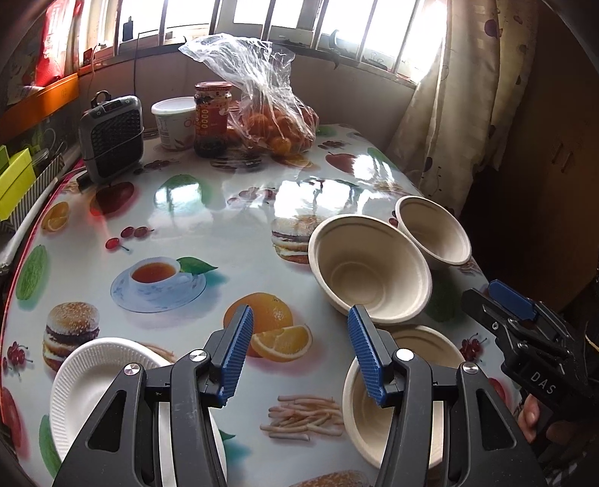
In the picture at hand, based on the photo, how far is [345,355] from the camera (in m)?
0.195

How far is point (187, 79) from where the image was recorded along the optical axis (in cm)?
45.1

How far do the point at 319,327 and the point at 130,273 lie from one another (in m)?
0.206

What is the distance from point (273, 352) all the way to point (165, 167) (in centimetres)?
34.2

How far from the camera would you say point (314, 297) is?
232mm

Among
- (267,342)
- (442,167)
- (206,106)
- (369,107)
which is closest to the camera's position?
(267,342)

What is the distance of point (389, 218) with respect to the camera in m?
0.354

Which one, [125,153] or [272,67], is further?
[272,67]

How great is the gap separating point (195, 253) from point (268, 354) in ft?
0.441

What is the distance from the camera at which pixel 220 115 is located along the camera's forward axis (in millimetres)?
334

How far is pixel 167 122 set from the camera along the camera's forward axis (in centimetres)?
33.4

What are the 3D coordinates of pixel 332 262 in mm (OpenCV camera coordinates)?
(35, 20, 249)

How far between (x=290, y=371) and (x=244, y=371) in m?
0.039

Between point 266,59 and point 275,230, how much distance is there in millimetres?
368

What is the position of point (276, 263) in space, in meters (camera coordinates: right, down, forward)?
(-0.025, 0.022, 0.251)

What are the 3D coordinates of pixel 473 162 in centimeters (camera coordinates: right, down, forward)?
(45.2, -21.6, 45.6)

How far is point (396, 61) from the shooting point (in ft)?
1.753

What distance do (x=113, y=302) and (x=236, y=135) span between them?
35.4cm

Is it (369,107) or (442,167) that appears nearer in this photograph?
(442,167)

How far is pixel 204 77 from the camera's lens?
464 millimetres

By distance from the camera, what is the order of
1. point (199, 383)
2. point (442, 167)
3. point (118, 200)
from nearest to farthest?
point (199, 383), point (118, 200), point (442, 167)

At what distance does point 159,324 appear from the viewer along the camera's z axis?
0.581 feet

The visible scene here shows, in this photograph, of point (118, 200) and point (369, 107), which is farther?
point (369, 107)
